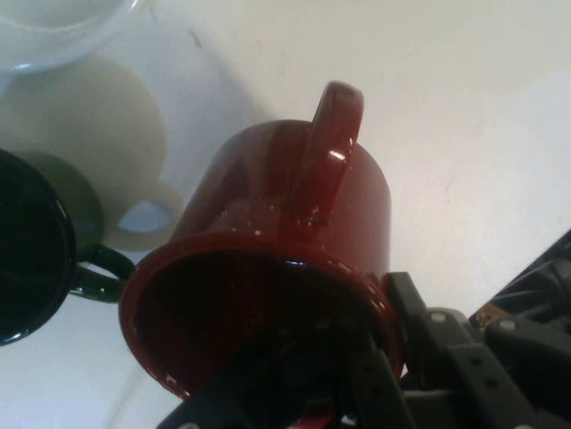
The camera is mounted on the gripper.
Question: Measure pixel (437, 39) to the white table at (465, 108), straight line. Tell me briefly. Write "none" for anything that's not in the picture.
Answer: Just about 1.7 in.

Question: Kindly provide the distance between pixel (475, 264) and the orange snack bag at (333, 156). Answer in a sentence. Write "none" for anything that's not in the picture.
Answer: none

